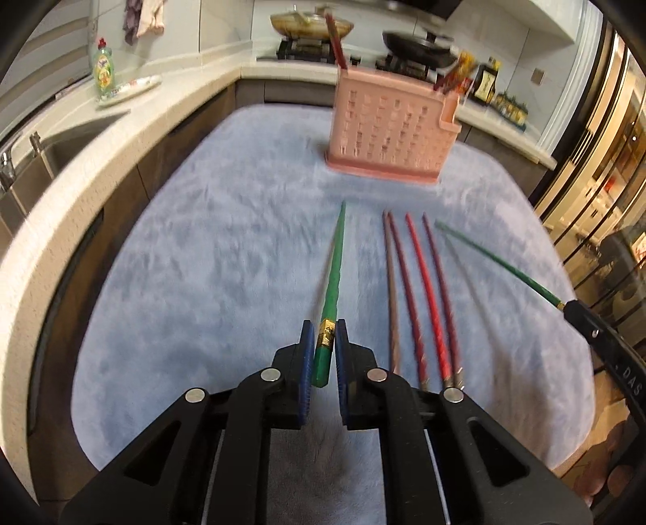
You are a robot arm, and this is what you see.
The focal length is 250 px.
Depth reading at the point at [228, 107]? 58.7 cm
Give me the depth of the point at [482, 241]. 29.6 cm
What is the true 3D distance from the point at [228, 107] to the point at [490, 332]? 79.3 cm
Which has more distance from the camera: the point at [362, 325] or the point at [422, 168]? the point at [422, 168]
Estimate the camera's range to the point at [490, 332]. 21.6 cm
